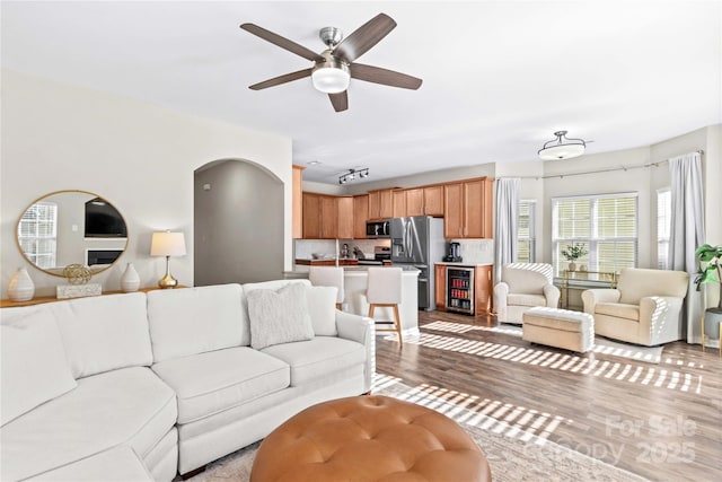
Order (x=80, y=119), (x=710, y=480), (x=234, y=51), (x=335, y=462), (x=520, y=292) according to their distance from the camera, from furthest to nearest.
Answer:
(x=520, y=292)
(x=80, y=119)
(x=234, y=51)
(x=710, y=480)
(x=335, y=462)

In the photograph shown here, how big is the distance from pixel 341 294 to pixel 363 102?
86.0 inches

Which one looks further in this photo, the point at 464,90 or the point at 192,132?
the point at 192,132

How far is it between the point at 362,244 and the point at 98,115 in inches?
239

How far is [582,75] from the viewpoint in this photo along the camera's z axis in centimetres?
307

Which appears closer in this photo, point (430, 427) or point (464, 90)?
point (430, 427)

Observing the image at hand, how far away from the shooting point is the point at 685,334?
466 centimetres

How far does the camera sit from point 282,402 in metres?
2.38

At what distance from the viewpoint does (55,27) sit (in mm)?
2406

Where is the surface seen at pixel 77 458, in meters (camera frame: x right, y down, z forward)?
(-1.09, 0.83, 1.40)

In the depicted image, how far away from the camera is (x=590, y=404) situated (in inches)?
113

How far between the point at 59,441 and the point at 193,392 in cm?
60

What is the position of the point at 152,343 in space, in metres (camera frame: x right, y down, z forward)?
(-1.37, 0.67, 2.40)

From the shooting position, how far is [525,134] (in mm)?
4820

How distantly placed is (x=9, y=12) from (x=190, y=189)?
6.70ft

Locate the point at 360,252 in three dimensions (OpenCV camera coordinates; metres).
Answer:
(-0.01, 0.27, 8.74)

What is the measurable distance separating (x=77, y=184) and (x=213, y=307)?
1965 mm

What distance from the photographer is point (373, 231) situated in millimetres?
8133

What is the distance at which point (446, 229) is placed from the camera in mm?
7043

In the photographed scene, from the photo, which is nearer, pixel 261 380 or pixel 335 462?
pixel 335 462

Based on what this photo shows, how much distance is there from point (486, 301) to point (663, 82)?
4089 millimetres

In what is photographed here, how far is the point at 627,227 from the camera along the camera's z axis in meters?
5.61

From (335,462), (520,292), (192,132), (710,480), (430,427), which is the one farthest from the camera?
(520,292)
